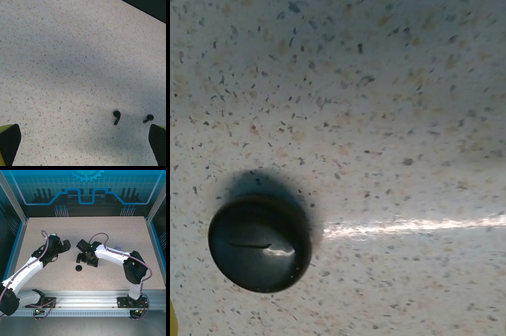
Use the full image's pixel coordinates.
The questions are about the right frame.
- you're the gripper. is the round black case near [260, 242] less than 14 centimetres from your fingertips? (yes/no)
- Yes
